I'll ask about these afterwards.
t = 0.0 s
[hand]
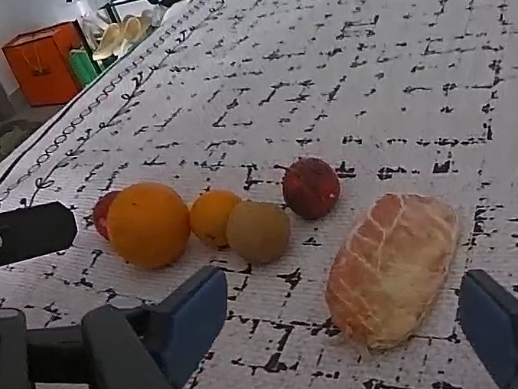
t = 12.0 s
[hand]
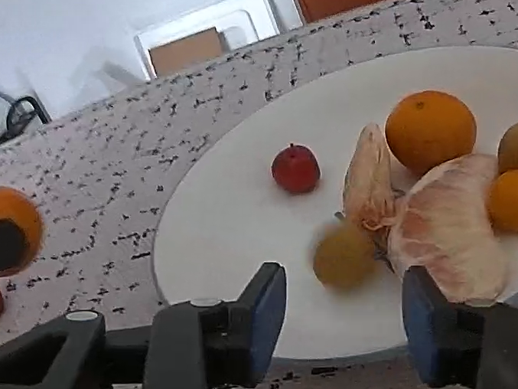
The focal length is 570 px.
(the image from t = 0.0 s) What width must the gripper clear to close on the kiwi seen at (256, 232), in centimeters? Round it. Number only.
3
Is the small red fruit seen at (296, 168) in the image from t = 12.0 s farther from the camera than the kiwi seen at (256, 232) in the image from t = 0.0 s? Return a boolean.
true
